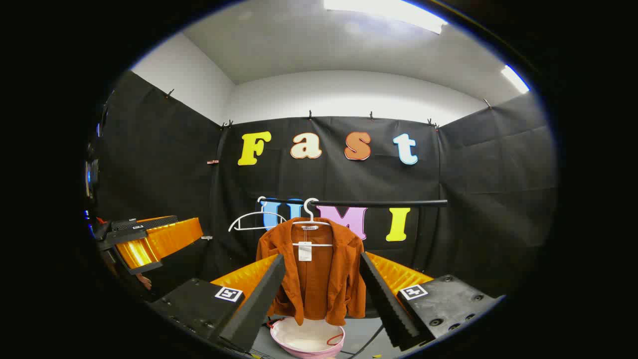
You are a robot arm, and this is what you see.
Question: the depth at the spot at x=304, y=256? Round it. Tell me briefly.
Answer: The spot at x=304, y=256 sits 54cm from the camera.

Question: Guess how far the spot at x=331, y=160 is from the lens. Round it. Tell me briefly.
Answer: The depth at the spot at x=331, y=160 is 111cm.

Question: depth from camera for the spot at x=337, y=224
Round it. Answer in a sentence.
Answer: Relative to the camera, the spot at x=337, y=224 sits at a depth of 54cm.

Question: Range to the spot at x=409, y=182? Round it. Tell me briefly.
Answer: The depth at the spot at x=409, y=182 is 104cm.

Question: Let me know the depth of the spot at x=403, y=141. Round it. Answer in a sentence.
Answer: The z-distance from the camera to the spot at x=403, y=141 is 108cm.

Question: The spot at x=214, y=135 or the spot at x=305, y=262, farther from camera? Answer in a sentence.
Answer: Between the spot at x=214, y=135 and the spot at x=305, y=262, the one lying at greater depth is the spot at x=214, y=135.

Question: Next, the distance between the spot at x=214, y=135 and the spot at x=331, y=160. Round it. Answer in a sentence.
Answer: Going straight from the spot at x=214, y=135 to the spot at x=331, y=160 covers 105cm.

